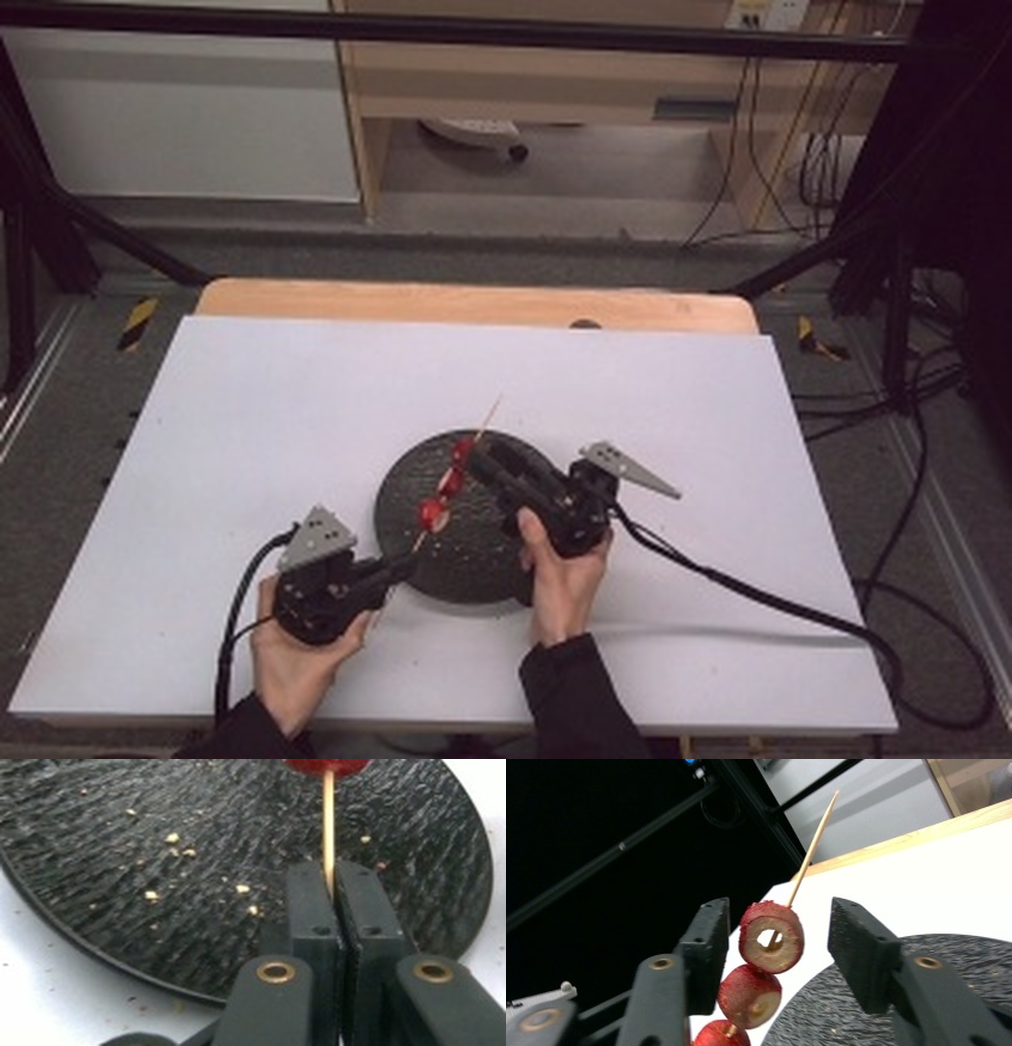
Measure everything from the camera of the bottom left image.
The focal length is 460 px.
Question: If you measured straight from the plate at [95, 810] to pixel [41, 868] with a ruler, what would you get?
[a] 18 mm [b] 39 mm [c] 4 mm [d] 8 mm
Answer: b

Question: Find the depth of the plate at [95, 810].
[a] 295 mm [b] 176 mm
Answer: b

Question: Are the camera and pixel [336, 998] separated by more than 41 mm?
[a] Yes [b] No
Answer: a

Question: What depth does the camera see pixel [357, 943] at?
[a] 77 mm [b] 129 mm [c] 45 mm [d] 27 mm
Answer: a

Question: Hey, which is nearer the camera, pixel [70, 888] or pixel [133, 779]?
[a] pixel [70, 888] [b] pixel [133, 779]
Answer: a

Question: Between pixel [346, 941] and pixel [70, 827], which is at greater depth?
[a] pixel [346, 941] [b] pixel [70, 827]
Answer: b

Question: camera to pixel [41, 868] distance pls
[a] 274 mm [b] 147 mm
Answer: b

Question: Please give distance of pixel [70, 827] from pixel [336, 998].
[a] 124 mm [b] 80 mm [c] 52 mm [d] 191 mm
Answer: a

